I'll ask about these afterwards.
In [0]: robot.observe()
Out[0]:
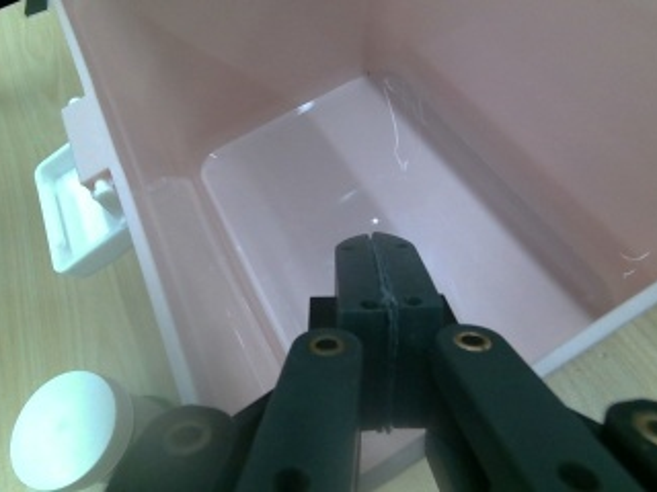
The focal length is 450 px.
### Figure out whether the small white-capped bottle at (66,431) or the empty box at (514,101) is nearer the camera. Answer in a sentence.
Between the empty box at (514,101) and the small white-capped bottle at (66,431), the lens is nearest to the small white-capped bottle.

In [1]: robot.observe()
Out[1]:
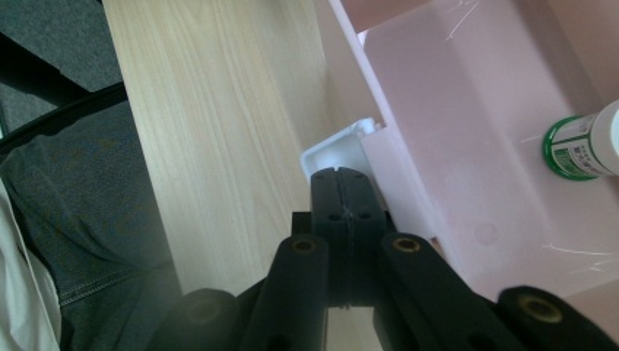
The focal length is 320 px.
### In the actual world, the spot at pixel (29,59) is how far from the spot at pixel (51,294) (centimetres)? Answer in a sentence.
As the crow flies, the spot at pixel (29,59) to the spot at pixel (51,294) is 28.0 cm.

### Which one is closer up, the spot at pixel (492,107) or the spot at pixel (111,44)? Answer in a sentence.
When the spot at pixel (492,107) and the spot at pixel (111,44) are compared by distance to the camera, the closer is the spot at pixel (492,107).

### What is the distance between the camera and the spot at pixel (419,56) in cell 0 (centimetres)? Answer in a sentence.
Looking through the camera, the spot at pixel (419,56) in cell 0 is about 26.7 cm away.

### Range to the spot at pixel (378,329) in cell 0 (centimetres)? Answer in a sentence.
The depth of the spot at pixel (378,329) in cell 0 is 8.0 cm.

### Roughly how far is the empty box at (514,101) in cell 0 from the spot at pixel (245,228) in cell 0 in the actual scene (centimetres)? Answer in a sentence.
A straight line from the empty box at (514,101) in cell 0 to the spot at pixel (245,228) in cell 0 would be 15.5 cm long.

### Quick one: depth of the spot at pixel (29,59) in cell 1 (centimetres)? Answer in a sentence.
The distance from the camera to the spot at pixel (29,59) in cell 1 comes out to 37.8 cm.

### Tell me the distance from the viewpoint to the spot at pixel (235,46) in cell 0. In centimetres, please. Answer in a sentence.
The distance from the camera to the spot at pixel (235,46) in cell 0 comes out to 23.6 cm.

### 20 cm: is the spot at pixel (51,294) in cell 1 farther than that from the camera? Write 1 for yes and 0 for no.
1

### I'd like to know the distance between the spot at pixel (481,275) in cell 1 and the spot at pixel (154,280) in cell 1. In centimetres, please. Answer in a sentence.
The spot at pixel (481,275) in cell 1 and the spot at pixel (154,280) in cell 1 are 32.3 cm apart.

